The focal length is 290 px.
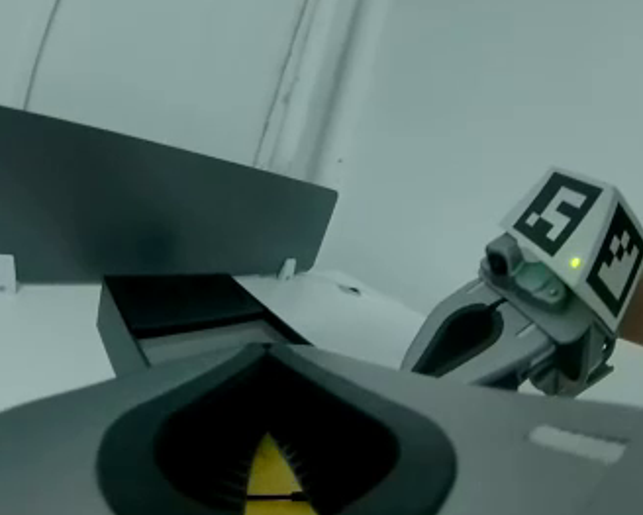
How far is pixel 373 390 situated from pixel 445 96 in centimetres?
94.4

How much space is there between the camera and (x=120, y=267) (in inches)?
16.16

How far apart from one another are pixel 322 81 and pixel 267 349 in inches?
32.59

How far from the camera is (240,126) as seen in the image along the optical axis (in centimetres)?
60.8

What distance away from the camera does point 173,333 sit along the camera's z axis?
30.5 centimetres

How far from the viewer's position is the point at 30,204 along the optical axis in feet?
0.86

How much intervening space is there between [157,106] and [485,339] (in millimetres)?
586

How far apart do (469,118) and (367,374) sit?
35.79 inches

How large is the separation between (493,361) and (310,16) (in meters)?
0.75

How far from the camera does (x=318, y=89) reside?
747 millimetres

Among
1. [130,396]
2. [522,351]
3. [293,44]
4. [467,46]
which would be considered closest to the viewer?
[130,396]

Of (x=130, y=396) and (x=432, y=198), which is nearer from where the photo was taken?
(x=130, y=396)

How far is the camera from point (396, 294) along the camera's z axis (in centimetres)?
92.3

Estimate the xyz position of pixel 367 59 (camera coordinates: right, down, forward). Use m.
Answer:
(0.155, -0.564, 0.746)

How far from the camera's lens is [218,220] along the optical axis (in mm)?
521

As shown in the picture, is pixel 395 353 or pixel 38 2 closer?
pixel 38 2

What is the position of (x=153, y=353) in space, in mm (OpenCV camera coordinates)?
(-162, 102, 266)

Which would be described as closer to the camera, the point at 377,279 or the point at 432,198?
the point at 432,198

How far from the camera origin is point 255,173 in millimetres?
538

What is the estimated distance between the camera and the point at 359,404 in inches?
2.83

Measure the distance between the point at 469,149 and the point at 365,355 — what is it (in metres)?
0.63

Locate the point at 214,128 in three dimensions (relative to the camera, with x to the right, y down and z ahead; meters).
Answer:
(-0.224, -0.274, 0.560)

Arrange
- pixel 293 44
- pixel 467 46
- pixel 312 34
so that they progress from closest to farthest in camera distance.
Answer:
pixel 312 34 → pixel 293 44 → pixel 467 46
